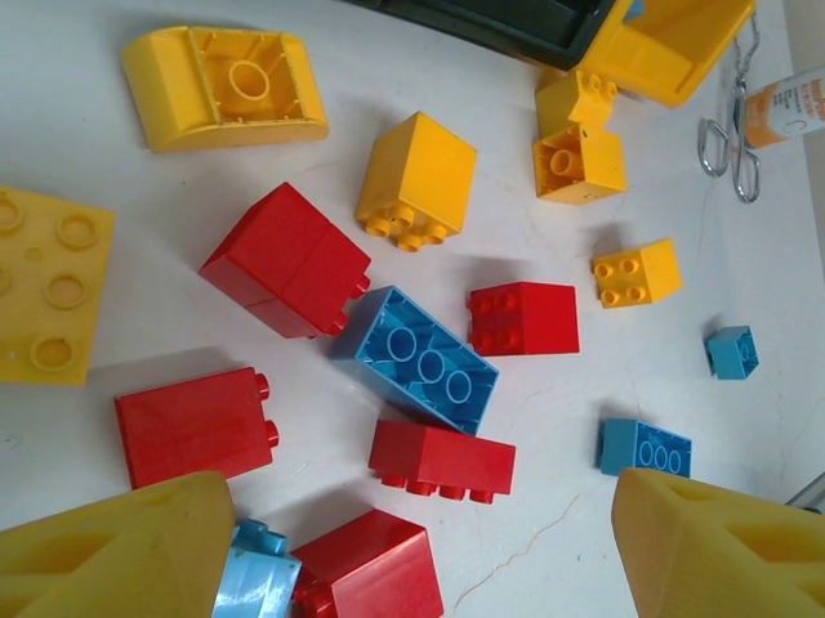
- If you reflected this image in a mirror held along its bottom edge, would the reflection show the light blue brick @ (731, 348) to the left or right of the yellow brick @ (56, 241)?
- Right
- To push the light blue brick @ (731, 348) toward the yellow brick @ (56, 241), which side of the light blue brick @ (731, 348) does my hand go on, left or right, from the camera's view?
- Right
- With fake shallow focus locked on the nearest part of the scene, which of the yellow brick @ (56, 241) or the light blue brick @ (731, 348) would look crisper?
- The yellow brick
